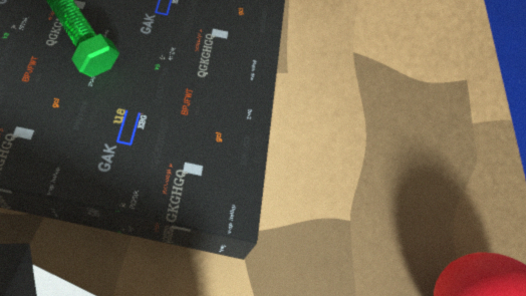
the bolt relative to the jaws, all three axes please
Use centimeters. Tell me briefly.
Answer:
6.4 cm to the left, 1.9 cm up and 11.0 cm forward, gripper frame.
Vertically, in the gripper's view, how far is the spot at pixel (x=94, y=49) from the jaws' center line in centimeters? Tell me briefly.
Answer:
Around 1.7 cm up, I think.
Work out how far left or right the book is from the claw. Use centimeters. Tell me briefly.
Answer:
Just about 8.0 cm to the left.
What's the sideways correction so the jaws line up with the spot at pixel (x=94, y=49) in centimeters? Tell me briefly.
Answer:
Something like 6.2 cm to the left.
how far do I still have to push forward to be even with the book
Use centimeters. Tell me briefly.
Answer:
The book: 9.7 cm.
